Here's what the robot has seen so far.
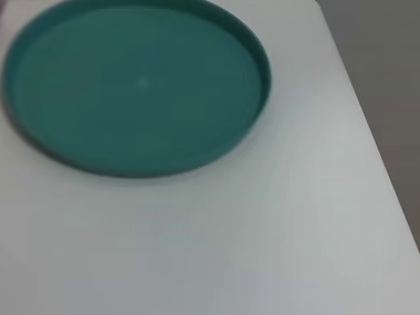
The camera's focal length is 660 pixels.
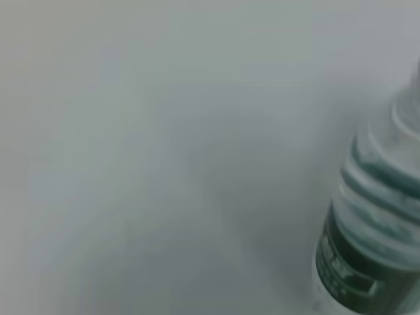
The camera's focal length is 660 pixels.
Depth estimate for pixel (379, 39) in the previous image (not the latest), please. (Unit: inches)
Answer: 27.5 inches
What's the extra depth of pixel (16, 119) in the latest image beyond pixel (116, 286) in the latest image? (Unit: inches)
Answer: 2.3 inches
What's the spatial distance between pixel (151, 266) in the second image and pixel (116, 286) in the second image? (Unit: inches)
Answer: 0.8 inches
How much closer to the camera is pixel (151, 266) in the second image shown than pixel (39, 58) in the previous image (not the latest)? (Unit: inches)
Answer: 7.0 inches
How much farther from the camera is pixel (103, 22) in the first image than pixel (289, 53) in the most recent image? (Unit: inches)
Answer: 4.7 inches
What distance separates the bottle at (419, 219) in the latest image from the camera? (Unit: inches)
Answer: 9.3 inches
